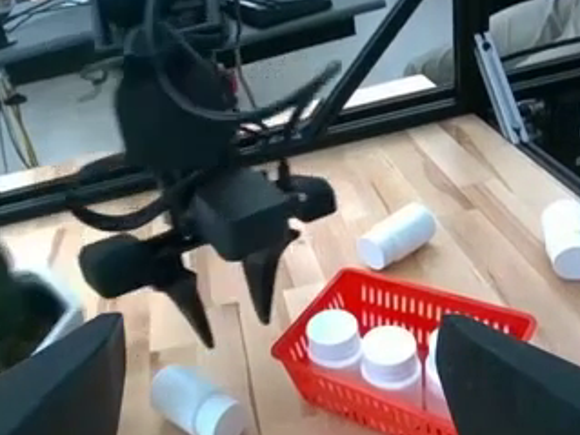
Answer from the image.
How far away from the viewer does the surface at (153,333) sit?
19.3 in
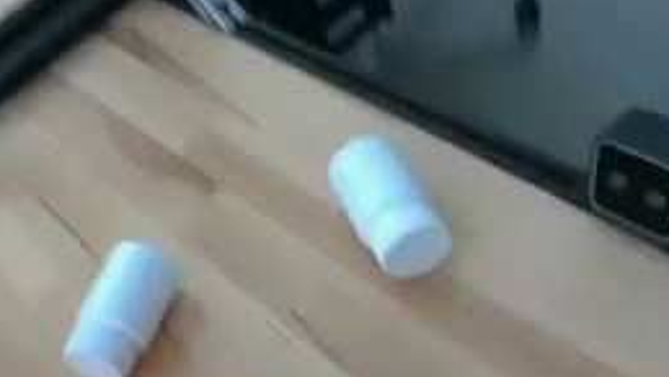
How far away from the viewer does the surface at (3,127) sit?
23.6 in
